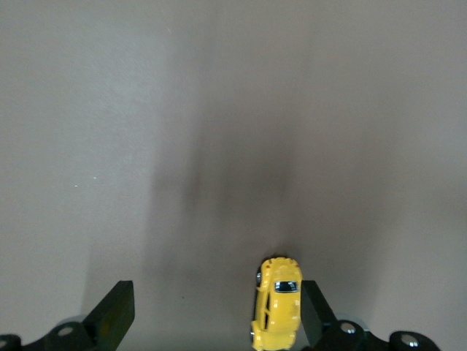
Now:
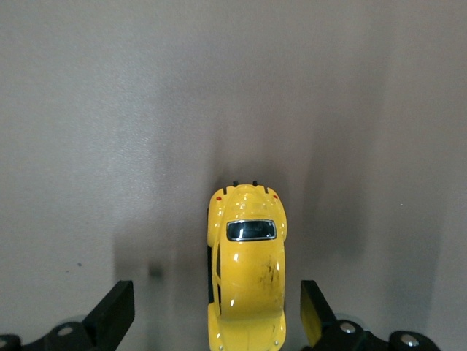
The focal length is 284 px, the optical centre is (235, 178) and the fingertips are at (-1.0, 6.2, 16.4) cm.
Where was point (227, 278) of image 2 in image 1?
[272, 311]
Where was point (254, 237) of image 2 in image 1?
[289, 290]
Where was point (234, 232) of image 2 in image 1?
[279, 287]
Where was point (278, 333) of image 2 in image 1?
[290, 338]
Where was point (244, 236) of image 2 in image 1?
[285, 289]
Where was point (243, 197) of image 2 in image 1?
[281, 267]
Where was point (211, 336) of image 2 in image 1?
[255, 339]
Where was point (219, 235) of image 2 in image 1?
[268, 287]
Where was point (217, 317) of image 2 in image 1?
[261, 330]
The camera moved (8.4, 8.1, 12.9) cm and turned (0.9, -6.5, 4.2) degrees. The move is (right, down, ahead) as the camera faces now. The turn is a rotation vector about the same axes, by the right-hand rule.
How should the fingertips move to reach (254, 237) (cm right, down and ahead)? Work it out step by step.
Match in image 1: (289, 290)
Lens distortion: small
With the camera's turn undone = (289, 290) rotated by (-0.9, 6.5, -4.2) degrees = (332, 293)
Parallax in x = 332 - 254 = 78 px
Pixels from centre = 332 - 235 = 97 px
Depth = (focal length · move right - pixels from centre · move ahead) / parallax = (284 · 8.4 - 97 · 12.9) / 78 = (2385.6 - 1251.3) / 78 = 1134.3 / 78 = 14.5 cm
Right of the camera = (x - centre x) · depth / focal length = (254 - 235) · 14.5 / 284 = 1.0 cm
Down from the camera = (y - centre y) · depth / focal length = (237 - 178) · 14.5 / 284 = 3.0 cm
Offset = (right, down, depth) - fingertips = (1.0, 3.0, 14.5) - (-1.0, 6.2, 16.4) = (2.0, -3.2, -1.9) cm
Between the fingers? no
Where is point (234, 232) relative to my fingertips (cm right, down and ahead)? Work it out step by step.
Match in image 1: (279, 287)
Lens distortion: small
With the camera's turn undone = (279, 287) rotated by (-0.9, 6.5, -4.2) degrees = (321, 290)
Parallax in x = 321 - 234 = 87 px
Pixels from centre = 321 - 235 = 86 px
Depth = (focal length · move right - pixels from centre · move ahead) / parallax = (284 · 8.4 - 86 · 12.9) / 87 = (2385.6 - 1109.4) / 87 = 1276.2 / 87 = 14.7 cm
Right of the camera = (x - centre x) · depth / focal length = (234 - 235) · 14.7 / 284 = -0.1 cm
Down from the camera = (y - centre y) · depth / focal length = (232 - 178) · 14.7 / 284 = 2.8 cm
Offset = (right, down, depth) - fingertips = (-0.1, 2.8, 14.7) - (-1.0, 6.2, 16.4) = (0.9, -3.4, -1.7) cm
Between the fingers? no
